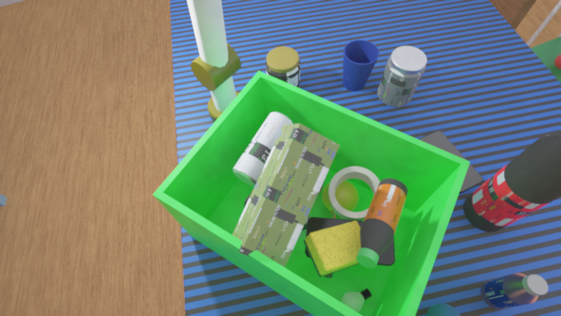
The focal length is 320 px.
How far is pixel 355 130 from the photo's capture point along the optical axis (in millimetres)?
585

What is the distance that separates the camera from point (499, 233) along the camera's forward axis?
2.199ft

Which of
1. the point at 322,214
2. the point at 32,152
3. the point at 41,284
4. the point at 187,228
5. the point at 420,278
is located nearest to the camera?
the point at 420,278

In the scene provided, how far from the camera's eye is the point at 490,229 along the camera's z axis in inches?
25.91

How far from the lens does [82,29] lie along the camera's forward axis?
2313 millimetres

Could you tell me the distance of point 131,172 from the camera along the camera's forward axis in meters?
1.714

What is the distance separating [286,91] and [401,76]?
313 millimetres

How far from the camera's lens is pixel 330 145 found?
1.550 feet

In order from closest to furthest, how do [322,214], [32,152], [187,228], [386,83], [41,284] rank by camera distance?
[187,228] < [322,214] < [386,83] < [41,284] < [32,152]

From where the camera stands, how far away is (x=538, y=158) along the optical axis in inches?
19.28

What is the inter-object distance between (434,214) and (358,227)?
0.397 feet

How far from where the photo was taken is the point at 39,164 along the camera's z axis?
1755 mm

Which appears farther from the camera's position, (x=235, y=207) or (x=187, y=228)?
(x=235, y=207)

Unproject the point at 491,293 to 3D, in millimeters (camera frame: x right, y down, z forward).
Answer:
(382, 244, 580)

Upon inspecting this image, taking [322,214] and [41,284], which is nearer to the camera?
[322,214]

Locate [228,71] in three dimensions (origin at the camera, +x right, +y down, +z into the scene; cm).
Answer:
(-11.3, -18.6, 69.3)

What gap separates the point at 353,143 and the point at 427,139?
270mm

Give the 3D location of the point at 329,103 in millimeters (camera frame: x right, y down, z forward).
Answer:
(87, -97, 575)

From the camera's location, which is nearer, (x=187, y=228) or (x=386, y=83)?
(x=187, y=228)

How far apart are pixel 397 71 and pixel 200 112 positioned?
1.651 ft

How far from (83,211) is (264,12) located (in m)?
1.319

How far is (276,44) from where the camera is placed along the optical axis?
974 millimetres

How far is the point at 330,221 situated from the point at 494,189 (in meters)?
0.308
